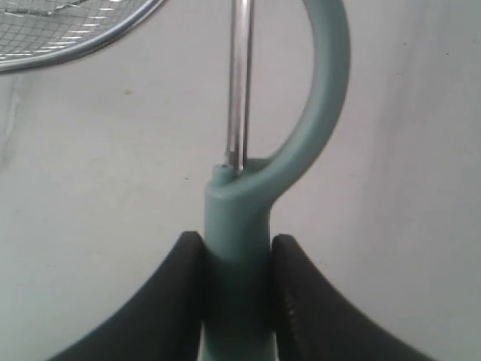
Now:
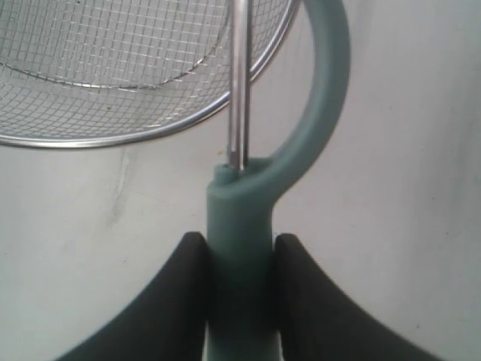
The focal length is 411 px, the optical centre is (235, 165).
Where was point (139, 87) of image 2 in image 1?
[29, 12]
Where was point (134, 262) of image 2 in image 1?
[28, 213]
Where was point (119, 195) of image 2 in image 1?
[8, 137]
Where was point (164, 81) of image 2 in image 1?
[61, 6]
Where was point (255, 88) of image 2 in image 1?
[166, 21]
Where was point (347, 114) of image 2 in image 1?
[263, 55]
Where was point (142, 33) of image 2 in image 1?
out of view
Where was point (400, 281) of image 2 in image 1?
[309, 223]
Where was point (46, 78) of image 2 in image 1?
out of view
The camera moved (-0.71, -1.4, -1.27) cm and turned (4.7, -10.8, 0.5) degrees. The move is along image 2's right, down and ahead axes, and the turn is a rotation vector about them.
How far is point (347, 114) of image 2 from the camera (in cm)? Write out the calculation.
In image 1: (263, 55)
Lens distortion: small
Corrected for the turn = (263, 55) rotated by (-4.7, 10.8, -0.5) degrees = (341, 87)
Shift in y = 87 - 114 = -27 px
Pixels from centre = 87 - 165 = -78 px
Depth = (focal length · move down - pixels from centre · move ahead) / shift = (411 · (-1.4) - (-78) · (-1.27)) / (-27) = (-575.4 - 99.06) / (-27) = -674.46 / (-27) = 25.0 cm
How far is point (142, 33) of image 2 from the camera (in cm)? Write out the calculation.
In image 1: out of view, so can't triangulate
Depth ≈ 27.3 cm
